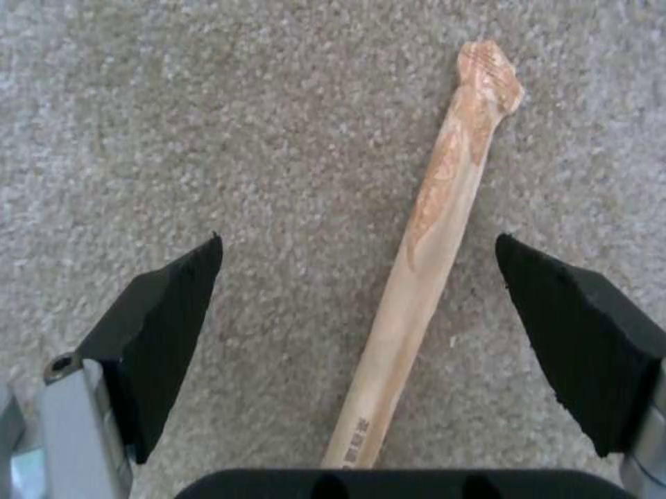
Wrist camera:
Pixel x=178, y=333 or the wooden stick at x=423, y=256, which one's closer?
Measured from the camera, the closer of the wooden stick at x=423, y=256 and pixel x=178, y=333 is pixel x=178, y=333.

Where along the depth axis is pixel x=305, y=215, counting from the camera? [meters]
Pixel x=305, y=215 is at a depth of 0.130 m.

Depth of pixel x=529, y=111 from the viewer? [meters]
Seen from the camera, pixel x=529, y=111 lies at a depth of 0.126 m.

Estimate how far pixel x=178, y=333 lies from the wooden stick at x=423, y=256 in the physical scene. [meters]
The distance from the wooden stick at x=423, y=256 to pixel x=178, y=333 is 0.078 m.

